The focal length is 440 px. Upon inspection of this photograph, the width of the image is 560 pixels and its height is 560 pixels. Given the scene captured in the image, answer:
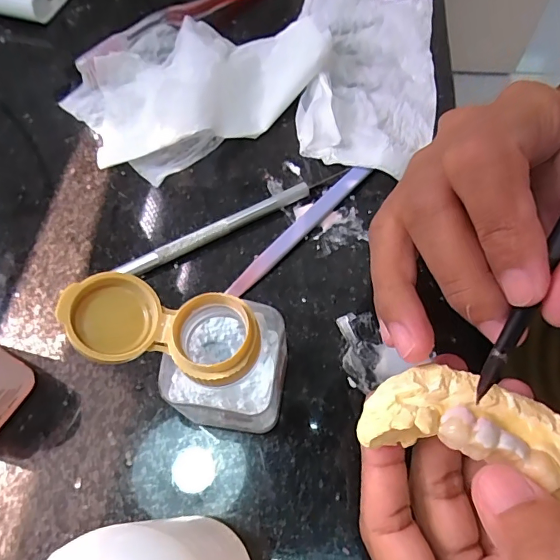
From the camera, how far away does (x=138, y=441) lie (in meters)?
0.190

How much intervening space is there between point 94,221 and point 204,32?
0.147 meters

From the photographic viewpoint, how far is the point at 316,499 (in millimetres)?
176

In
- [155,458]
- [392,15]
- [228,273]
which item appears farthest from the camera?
[392,15]

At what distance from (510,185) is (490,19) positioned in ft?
4.081

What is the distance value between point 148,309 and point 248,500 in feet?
0.295

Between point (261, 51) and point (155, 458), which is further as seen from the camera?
point (261, 51)

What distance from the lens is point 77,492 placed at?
0.181 m

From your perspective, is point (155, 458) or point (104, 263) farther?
point (104, 263)

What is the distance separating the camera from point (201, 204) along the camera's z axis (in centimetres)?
24.6

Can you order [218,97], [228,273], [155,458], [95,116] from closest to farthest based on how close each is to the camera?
[155,458]
[228,273]
[218,97]
[95,116]

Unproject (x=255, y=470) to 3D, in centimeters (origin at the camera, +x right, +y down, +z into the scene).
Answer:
(-1.0, 8.0, 18.2)

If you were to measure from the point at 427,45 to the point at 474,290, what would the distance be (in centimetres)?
23.1

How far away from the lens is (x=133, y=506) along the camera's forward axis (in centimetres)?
17.7

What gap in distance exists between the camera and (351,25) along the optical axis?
307 mm

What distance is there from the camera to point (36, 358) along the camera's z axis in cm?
20.9

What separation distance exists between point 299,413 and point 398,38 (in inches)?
9.96

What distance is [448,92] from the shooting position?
0.907 feet

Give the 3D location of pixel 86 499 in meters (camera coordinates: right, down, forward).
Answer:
(-0.080, 0.090, 0.179)

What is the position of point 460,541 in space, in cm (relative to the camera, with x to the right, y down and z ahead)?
(6.1, 8.8, 14.8)

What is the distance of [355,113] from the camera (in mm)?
265

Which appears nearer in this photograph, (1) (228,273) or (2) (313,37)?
(1) (228,273)

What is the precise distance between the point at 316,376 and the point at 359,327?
32mm
